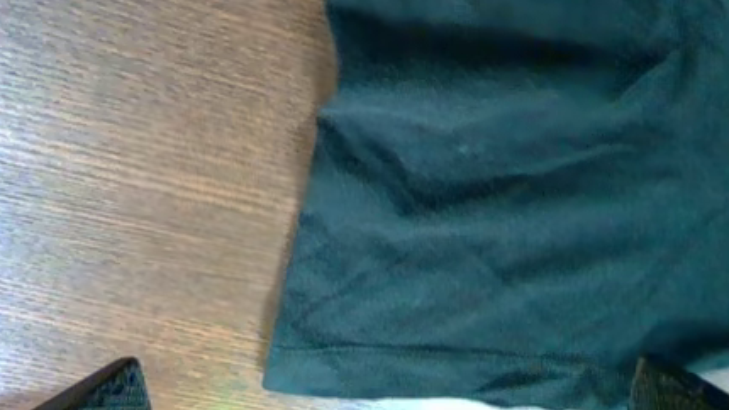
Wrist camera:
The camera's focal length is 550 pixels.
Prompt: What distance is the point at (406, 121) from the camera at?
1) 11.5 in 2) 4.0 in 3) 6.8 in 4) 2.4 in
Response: 3

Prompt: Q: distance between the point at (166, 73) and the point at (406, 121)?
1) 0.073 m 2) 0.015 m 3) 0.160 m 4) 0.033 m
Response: 1

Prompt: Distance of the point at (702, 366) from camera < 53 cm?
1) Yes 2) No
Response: 1

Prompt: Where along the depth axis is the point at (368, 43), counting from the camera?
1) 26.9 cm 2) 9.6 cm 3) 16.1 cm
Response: 3

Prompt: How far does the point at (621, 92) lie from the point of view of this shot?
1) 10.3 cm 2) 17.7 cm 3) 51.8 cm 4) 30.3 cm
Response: 2

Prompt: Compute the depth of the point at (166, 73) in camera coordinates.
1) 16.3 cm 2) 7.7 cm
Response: 1

